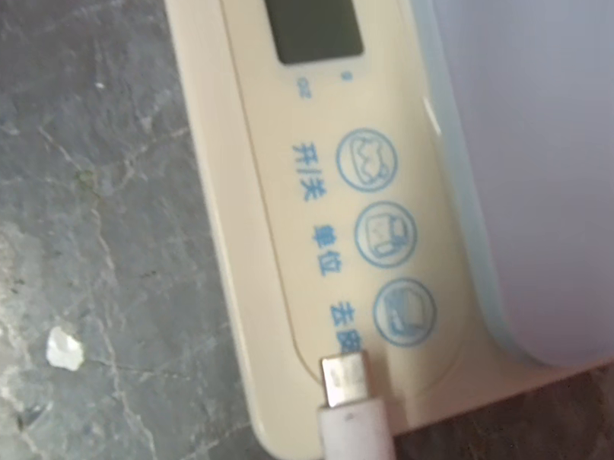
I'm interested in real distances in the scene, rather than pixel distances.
What's the as-the-crow-flies distance from the spot at pixel (438, 44) to the spot at pixel (203, 410)? Reply in plain English.
That's roughly 9 cm.
Now find how far the spot at pixel (154, 217) is from the spot at pixel (584, 100). Reply in plain English.
That's roughly 9 cm.
I want to know how far the spot at pixel (473, 357) is from the camera. Reply in plain English.
10 cm from the camera.
Tell me how far into the scene the spot at pixel (438, 44) sits, measured from the camera. Reply in plain English.
10 cm.
